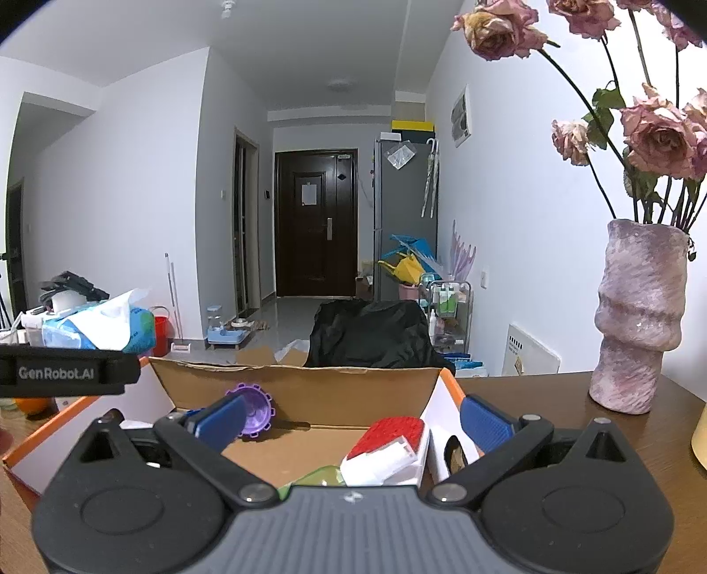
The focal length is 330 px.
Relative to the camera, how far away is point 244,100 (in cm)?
290.0

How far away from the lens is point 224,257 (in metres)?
2.943

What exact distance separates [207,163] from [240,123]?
944 millimetres

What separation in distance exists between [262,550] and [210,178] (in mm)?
2994

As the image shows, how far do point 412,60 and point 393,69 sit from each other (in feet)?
1.624

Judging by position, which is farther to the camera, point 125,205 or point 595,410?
point 125,205

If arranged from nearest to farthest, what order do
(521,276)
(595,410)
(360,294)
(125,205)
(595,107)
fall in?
(595,107) < (595,410) < (521,276) < (125,205) < (360,294)

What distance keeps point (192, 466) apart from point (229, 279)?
10.800 feet

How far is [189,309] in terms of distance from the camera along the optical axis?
8.032 ft

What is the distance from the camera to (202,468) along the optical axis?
0.200ft

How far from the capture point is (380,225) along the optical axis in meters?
2.702

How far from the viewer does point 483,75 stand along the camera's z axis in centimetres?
128.2

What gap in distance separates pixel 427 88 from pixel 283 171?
228.0 centimetres

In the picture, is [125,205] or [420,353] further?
[125,205]

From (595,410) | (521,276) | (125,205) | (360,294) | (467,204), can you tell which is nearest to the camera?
(595,410)

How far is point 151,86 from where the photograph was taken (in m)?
1.939

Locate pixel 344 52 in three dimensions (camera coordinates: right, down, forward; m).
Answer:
(-0.091, -2.458, 2.296)

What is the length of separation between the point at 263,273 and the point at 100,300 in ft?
12.664

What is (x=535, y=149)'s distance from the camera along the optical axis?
957 mm

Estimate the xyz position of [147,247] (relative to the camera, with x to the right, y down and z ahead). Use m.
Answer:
(-1.715, -0.591, 2.296)

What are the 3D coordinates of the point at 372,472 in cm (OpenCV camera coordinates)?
(1.0, 8.3, 16.5)

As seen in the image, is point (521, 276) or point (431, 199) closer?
point (521, 276)

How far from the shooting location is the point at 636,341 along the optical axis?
0.274 m
